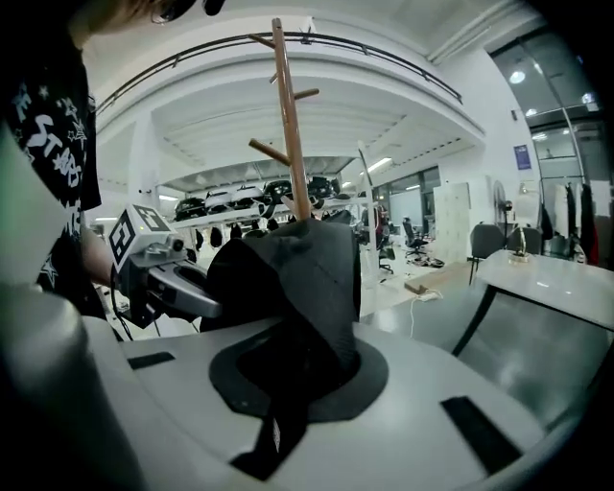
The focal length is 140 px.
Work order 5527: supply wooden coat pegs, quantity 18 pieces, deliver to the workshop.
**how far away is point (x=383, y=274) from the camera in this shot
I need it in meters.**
It's 2.84 meters away.

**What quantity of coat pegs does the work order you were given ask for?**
The work order asks for 18 pieces.

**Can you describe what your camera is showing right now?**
A wooden stand with pegs rises behind a dark fabric item on a pale table, with a person holding a gripper device on the left and a bright white workspace behind.

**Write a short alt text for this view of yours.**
Fisheye view of a dark fabric item and a wooden peg stand on a pale table in a white indoor workspace.

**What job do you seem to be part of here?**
It looks like a dark fabric item is being handled at a wooden peg stand, perhaps to hang it up or take it down.

